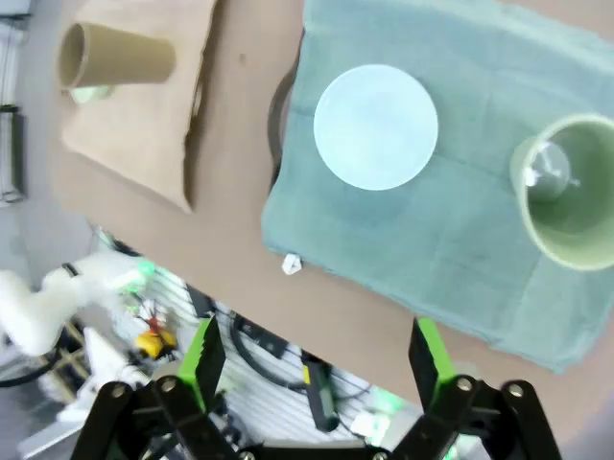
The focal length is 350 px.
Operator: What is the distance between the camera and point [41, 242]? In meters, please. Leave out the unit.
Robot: 2.815
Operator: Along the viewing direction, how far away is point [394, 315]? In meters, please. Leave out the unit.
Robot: 0.400
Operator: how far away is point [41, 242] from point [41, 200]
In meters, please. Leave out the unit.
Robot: 0.528
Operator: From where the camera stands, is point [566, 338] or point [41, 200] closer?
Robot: point [566, 338]
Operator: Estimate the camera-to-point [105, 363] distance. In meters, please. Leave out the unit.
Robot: 1.015
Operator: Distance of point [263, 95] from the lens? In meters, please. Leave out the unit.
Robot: 0.391
